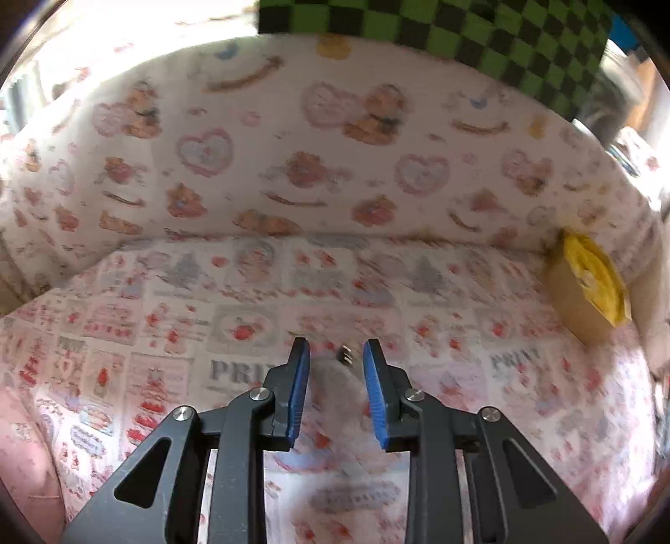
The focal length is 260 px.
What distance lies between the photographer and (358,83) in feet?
0.318

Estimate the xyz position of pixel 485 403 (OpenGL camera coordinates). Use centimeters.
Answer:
(9.5, -7.8, -12.7)

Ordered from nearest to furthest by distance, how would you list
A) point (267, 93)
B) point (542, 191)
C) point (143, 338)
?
1. point (267, 93)
2. point (143, 338)
3. point (542, 191)

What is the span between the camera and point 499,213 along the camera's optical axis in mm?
172

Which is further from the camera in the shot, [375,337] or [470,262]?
[470,262]

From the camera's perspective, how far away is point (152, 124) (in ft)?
0.318

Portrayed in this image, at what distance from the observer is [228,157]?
4.96 inches

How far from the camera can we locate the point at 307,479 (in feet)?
0.318

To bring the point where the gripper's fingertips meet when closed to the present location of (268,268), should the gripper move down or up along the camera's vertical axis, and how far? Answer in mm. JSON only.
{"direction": "up", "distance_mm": 42}

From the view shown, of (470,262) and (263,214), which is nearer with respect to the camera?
(263,214)

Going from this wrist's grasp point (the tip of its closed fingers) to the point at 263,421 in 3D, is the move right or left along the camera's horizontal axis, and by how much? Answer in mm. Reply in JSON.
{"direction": "left", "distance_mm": 22}

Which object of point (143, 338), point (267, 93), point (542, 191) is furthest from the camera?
point (542, 191)

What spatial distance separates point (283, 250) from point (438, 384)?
0.134 meters

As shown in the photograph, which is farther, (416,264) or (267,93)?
(416,264)

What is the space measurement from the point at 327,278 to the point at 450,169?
0.353 feet

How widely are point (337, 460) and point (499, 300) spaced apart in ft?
0.540

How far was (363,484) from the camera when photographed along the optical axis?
0.098 metres

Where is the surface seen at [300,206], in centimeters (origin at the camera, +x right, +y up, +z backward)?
(-2.2, 4.8, -16.3)

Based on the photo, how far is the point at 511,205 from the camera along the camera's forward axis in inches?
6.46

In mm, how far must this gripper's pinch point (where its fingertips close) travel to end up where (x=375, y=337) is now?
30

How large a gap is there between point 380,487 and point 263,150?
189 millimetres

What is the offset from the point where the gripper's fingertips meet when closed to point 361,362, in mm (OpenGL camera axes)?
(16, -11, -6)

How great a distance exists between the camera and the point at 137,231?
0.161 meters

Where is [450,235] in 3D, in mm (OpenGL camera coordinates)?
(97, 36, -195)

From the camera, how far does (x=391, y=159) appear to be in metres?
0.137

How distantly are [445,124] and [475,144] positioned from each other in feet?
0.085
